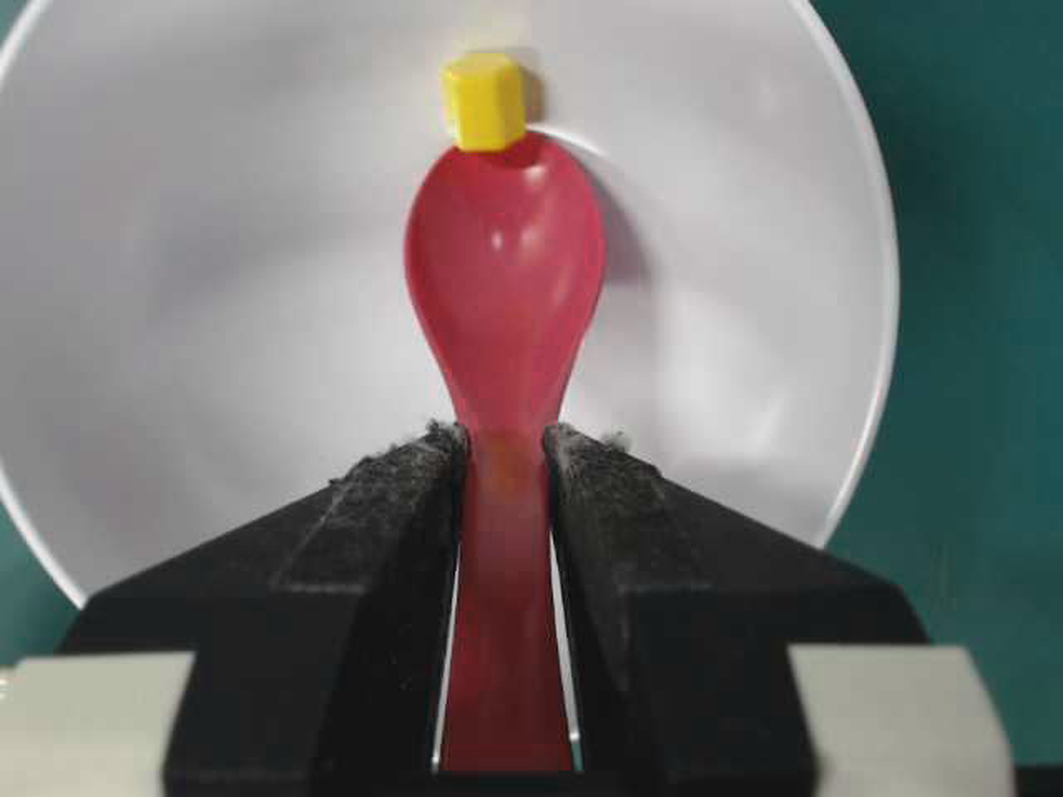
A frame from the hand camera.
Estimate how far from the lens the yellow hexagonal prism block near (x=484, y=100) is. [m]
Depth: 0.197 metres.
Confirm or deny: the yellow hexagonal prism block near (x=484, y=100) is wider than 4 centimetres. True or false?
False.
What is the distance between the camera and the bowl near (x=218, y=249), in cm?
The camera is 22.0 centimetres from the bowl near (x=218, y=249).
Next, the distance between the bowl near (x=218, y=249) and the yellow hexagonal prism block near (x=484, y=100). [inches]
The distance is about 2.5 inches.
